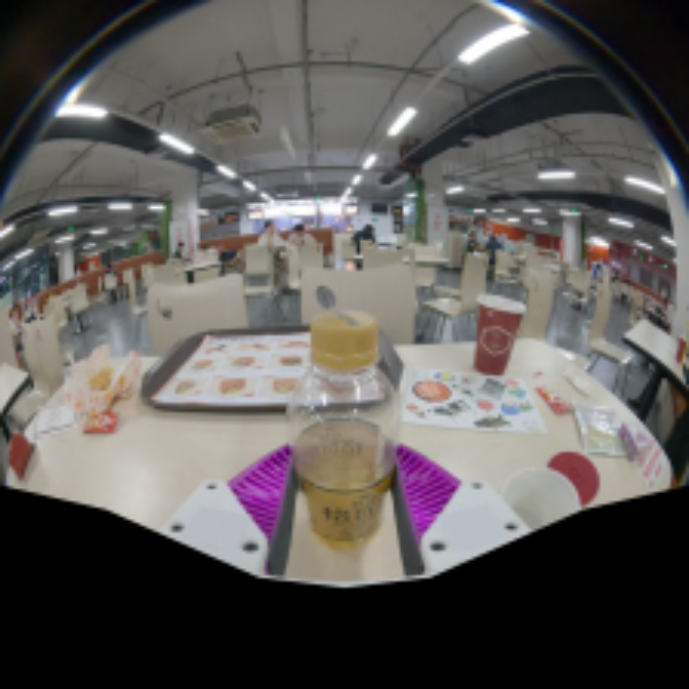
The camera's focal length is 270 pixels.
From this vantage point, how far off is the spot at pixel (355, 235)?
About 15.9 ft
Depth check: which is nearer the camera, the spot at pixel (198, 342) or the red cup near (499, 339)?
The red cup near (499, 339)
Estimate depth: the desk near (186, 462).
About 0.8 ft
